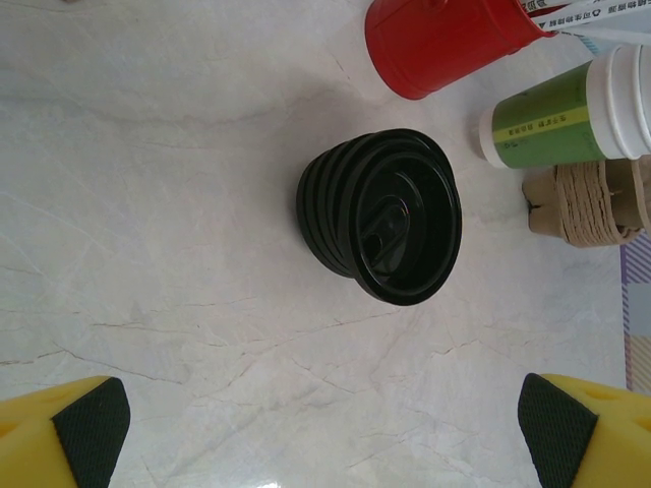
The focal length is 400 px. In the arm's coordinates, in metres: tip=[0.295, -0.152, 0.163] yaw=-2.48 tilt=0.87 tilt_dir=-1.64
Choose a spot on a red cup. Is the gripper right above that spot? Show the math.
Red cup: at (425, 43)
Spot straight below the gripper: (147, 347)
Offset right in the picture ≈ 0.163 m
Offset up in the picture ≈ 0.210 m
Picture right, in the arm's axes = (cos(yaw), sin(yaw)) = (cos(-2.48), sin(-2.48)) = (-0.789, -0.614)
Picture up, in the arm's axes = (-sin(yaw), cos(yaw)) = (0.614, -0.789)
Move = offset right × picture right + offset up × picture up = 0.163 × (-0.789, -0.614) + 0.210 × (0.614, -0.789) = (0.000, -0.266) m
Target = tip + move = (0.295, -0.152) + (0.000, -0.266) = (0.295, -0.418) m
Distance to move = √(0.000² + (-0.266)²) = 0.266 m
Lined up (within 0.02 m)? 0.266 ≥ 0.02, so no
